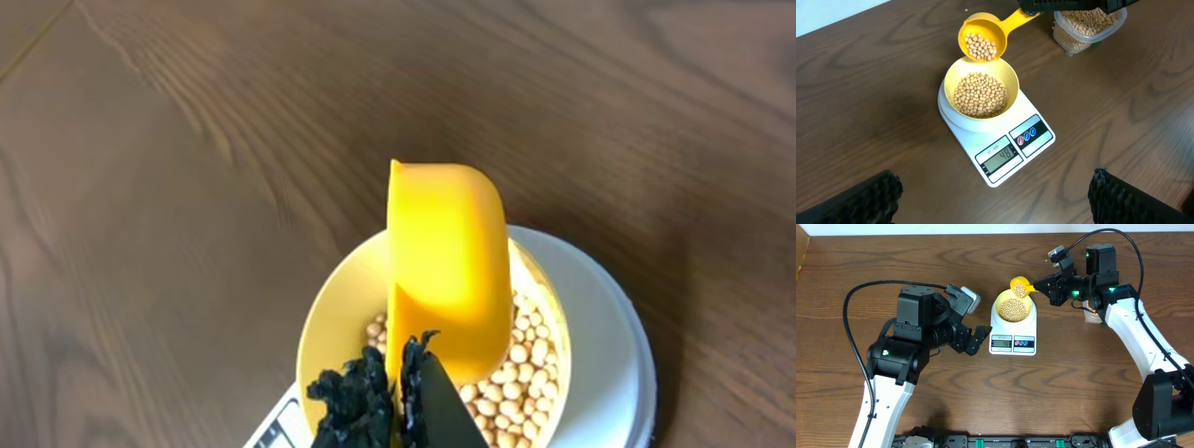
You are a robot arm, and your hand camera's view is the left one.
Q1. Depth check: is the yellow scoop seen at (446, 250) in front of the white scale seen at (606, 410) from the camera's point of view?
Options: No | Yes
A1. Yes

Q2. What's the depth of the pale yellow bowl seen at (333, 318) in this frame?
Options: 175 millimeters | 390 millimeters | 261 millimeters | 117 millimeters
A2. 261 millimeters

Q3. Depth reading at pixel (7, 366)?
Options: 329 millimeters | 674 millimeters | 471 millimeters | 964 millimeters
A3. 471 millimeters

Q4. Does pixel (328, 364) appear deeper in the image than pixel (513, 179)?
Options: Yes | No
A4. No

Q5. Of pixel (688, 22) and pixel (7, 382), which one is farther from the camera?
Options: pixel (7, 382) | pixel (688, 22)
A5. pixel (7, 382)

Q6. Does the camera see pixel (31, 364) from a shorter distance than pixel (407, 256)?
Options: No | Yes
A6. No

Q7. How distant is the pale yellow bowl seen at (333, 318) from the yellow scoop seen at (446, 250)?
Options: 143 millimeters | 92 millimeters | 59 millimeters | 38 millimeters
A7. 143 millimeters

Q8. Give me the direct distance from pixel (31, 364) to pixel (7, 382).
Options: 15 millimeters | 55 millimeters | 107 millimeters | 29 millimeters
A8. 29 millimeters

